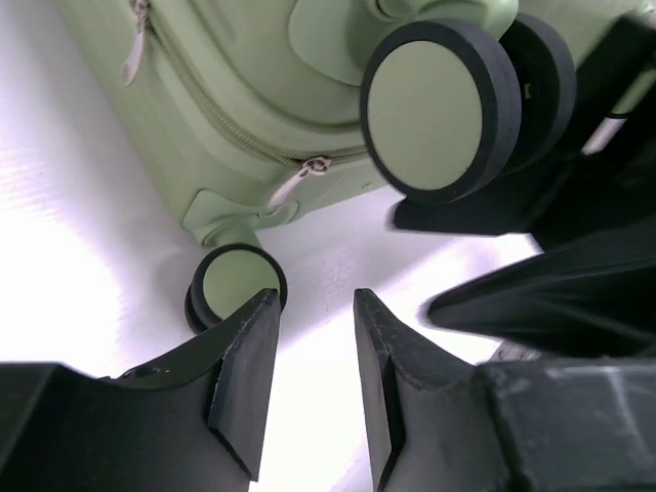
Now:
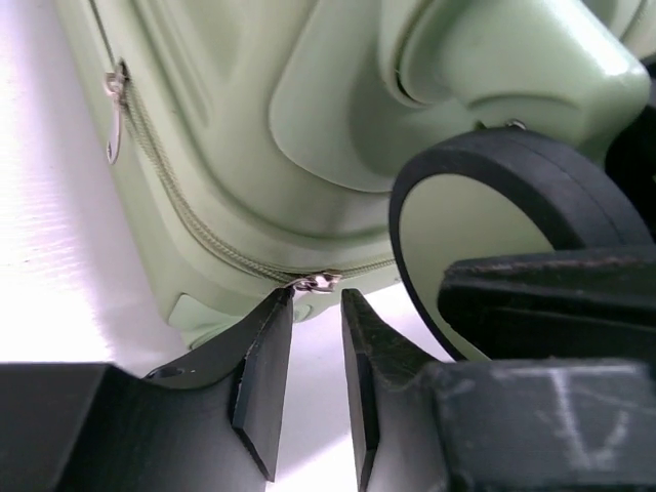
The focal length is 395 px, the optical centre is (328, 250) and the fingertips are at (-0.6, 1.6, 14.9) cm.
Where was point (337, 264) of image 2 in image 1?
[329, 151]
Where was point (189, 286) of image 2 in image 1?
[208, 180]
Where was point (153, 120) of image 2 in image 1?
[179, 37]
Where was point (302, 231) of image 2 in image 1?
[307, 119]
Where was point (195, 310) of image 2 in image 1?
[211, 204]
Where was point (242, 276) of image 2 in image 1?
[258, 163]
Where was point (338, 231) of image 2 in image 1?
[332, 119]
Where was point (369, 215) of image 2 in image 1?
[355, 107]
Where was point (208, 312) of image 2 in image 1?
[224, 203]
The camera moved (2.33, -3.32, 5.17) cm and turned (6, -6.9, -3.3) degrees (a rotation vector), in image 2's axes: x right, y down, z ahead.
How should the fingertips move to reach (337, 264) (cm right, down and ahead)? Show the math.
Same point in image 1: (329, 151)
Lens distortion: small
Without the rotation = (329, 151) rotated by (-6, 6.9, 3.3) degrees = (381, 195)
Disparity in y = 195 - 264 = -69 px
Pixels from centre = 195 - 250 = -55 px
Depth = (focal length * move down - pixels from centre * move ahead) / disparity = (395 * (-3.32) - (-55) * 5.17) / (-69) = (-1311.4 - (-284.35)) / (-69) = -1027.05 / (-69) = 14.9 cm
Right of the camera = (x - centre x) * depth / focal length = (337 - 328) * 14.9 / 395 = 0.3 cm
Down from the camera = (y - centre y) * depth / focal length = (264 - 250) * 14.9 / 395 = 0.5 cm
From the fingertips = (right, down, depth) - fingertips = (0.3, 0.5, 14.9) - (-0.6, 1.6, 14.9) = (0.9, -1.1, 0.0) cm
Between the fingers? maybe
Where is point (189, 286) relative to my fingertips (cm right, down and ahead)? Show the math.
Same point in image 1: (208, 180)
Lens distortion: small
Without the rotation = (208, 180) rotated by (-6, 6.9, 3.3) degrees = (262, 218)
Disparity in x = 262 - 189 = 73 px
Pixels from centre = 262 - 328 = -66 px
Depth = (focal length * move right - pixels from centre * move ahead) / disparity = (395 * 2.33 - (-66) * 5.17) / 73 = (920.35 - (-341.22)) / 73 = 1261.57 / 73 = 17.3 cm
Right of the camera = (x - centre x) * depth / focal length = (189 - 328) * 17.3 / 395 = -6.1 cm
Down from the camera = (y - centre y) * depth / focal length = (286 - 250) * 17.3 / 395 = 1.6 cm
From the fingertips = (right, down, depth) - fingertips = (-6.1, 1.6, 17.3) - (-0.6, 1.6, 14.9) = (-5.5, 0.0, 2.4) cm
Between the fingers? no
